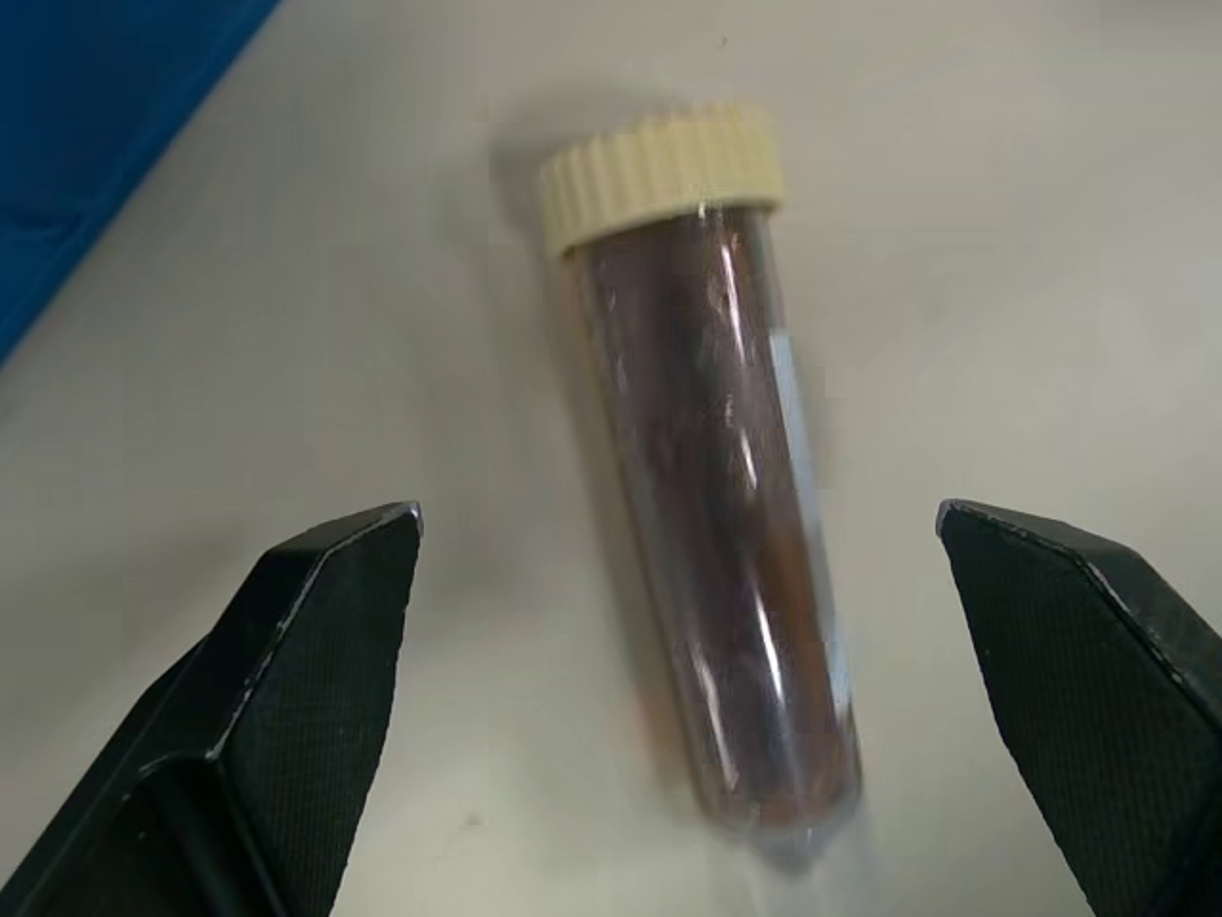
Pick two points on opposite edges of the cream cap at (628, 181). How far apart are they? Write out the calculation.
True size ≈ 3.7 cm
Edges: (541, 201), (776, 148)
Apparent size = √((776 - 541)² + (201 - 148)²) = 241 px
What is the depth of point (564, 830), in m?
0.142
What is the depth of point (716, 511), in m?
0.112
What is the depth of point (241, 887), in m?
0.060
